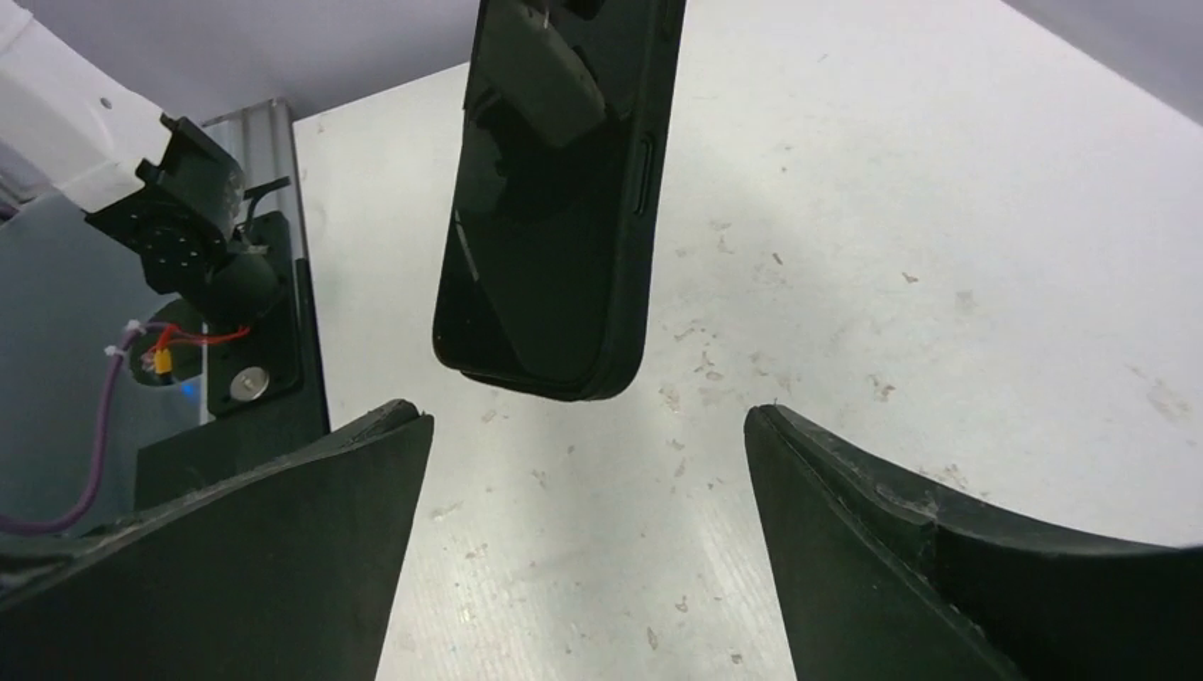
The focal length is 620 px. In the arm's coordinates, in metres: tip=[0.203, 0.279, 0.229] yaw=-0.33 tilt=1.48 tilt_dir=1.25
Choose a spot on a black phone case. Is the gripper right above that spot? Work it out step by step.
Black phone case: pixel (612, 375)
Going straight down, the gripper lands at: (584, 414)
Gap right in the image ~ 0.009 m
Gap up in the image ~ 0.003 m
Image right, in the arm's axes = (cos(yaw), sin(yaw)) = (cos(-0.33), sin(-0.33)) = (0.946, -0.324)
Image up, in the arm's axes = (-sin(yaw), cos(yaw)) = (0.324, 0.946)
Move = gap right * image right + gap up * image up = 0.009 * (0.946, -0.324) + 0.003 * (0.324, 0.946) = (0.009, 0.000) m
Target = tip + move = (0.203, 0.279) + (0.009, 0.000) = (0.212, 0.279) m
Distance to move = sqrt(0.009**2 + 0.000**2) = 0.009 m
Lined up (within 0.02 m)? 0.009 < 0.02, so yes
